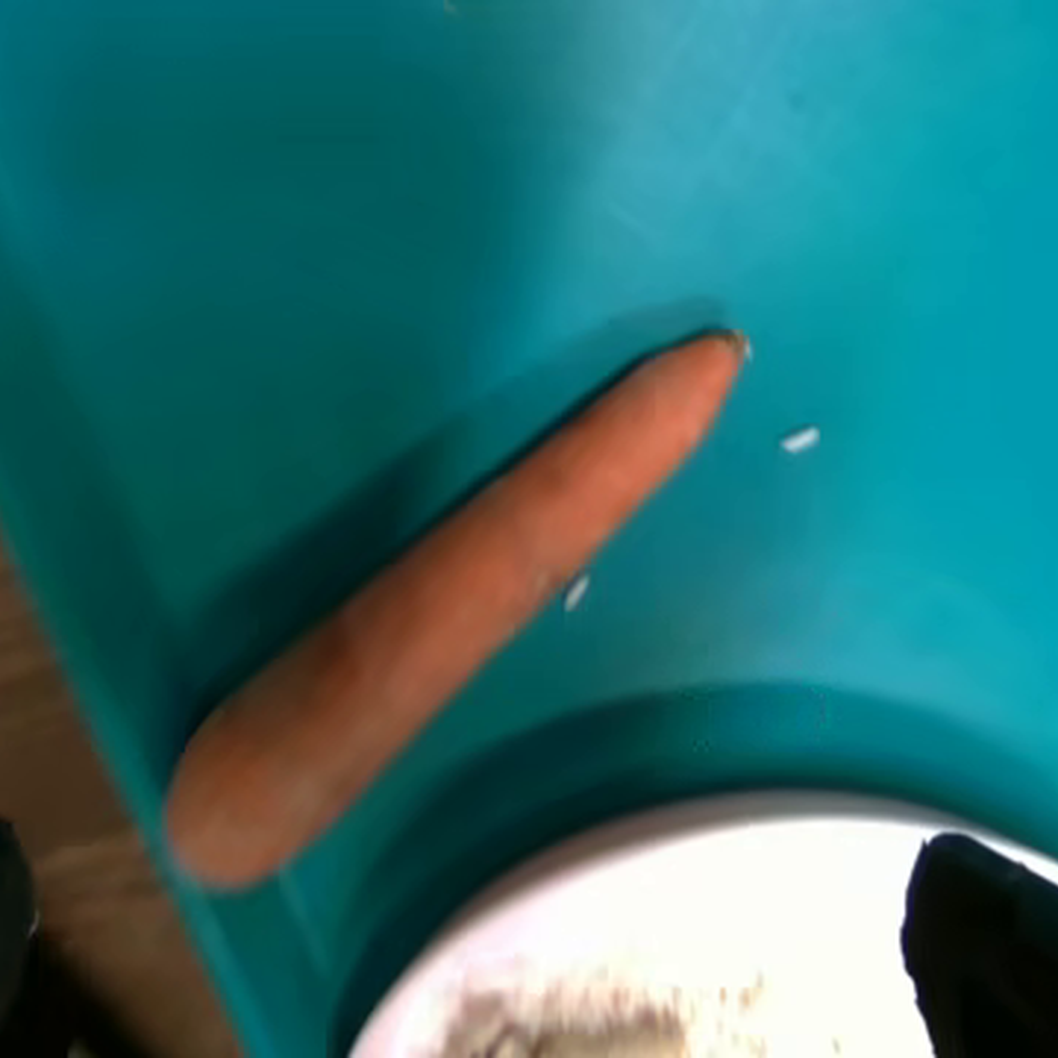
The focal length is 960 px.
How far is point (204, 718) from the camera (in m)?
0.185
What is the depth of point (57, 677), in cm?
18.9
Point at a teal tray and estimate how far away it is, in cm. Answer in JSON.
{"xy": [286, 236], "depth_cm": 15.3}
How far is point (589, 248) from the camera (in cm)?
15.2
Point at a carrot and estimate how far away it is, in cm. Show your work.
Position in the image: (295, 745)
Opposite edges: (179, 861), (700, 339)
Size in pixels = √((700 - 179)² + (861 - 339)²) = 738 px
Actual size ≈ 12.6 cm
Depth = focal length × actual size / size in pixels = 960 × 12.6 / 738 = 16.4 cm
